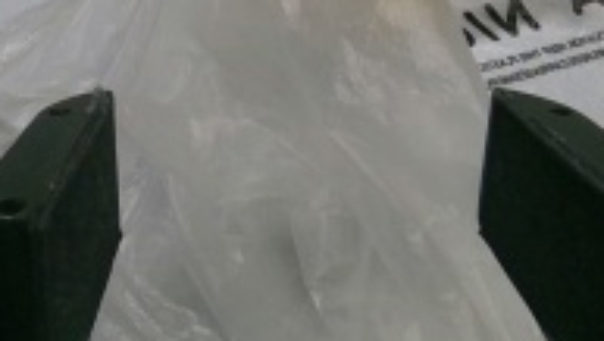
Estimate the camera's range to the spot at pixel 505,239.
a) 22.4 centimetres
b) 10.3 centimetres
b) 10.3 centimetres

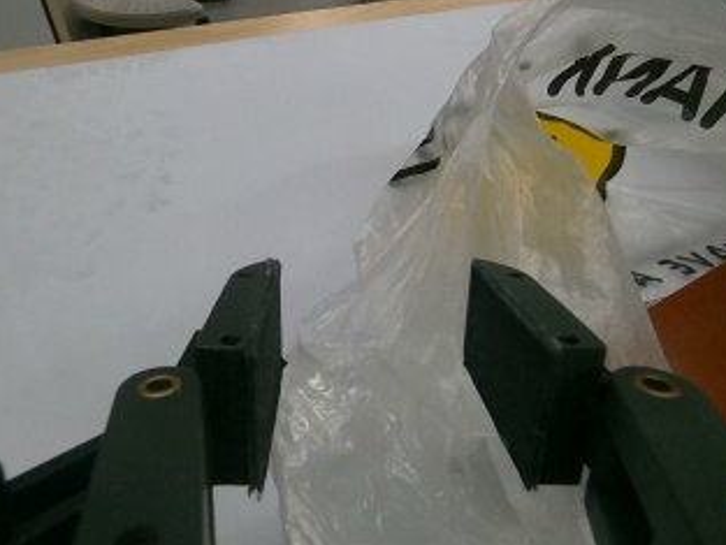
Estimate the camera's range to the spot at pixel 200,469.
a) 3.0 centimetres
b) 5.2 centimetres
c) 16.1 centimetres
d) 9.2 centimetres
b) 5.2 centimetres

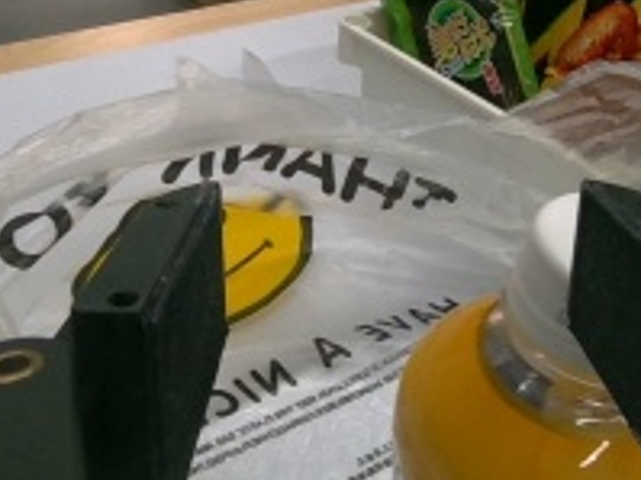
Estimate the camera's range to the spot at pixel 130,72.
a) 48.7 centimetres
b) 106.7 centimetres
a) 48.7 centimetres

